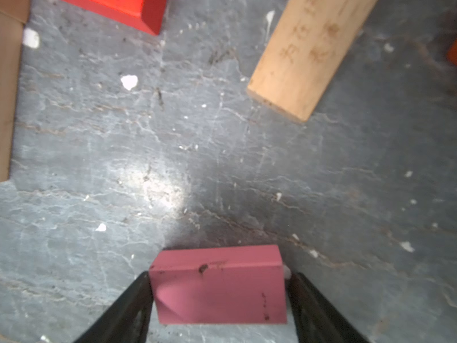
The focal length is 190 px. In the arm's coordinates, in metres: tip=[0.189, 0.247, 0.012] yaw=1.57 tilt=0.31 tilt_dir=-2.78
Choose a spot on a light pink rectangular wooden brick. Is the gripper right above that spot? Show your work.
Light pink rectangular wooden brick: pixel (218, 293)
Spot straight below the gripper: (226, 281)
Gap right in the image: about -0.002 m
Gap up in the image: about 0.004 m
Image right, in the arm's axes = (cos(yaw), sin(yaw)) = (cos(1.57), sin(1.57)) = (0.001, 1.000)
Image up, in the arm's axes = (-sin(yaw), cos(yaw)) = (-1.000, 0.001)
Move = gap right * image right + gap up * image up = -0.002 * (0.001, 1.000) + 0.004 * (-1.000, 0.001) = (-0.004, -0.002) m
Target = tip + move = (0.189, 0.247) + (-0.004, -0.002) = (0.185, 0.245) m
Distance to move = sqrt((-0.004)^2 + (-0.002)^2) = 0.004 m
Lined up (within 0.02 m)? 0.004 < 0.02, so yes
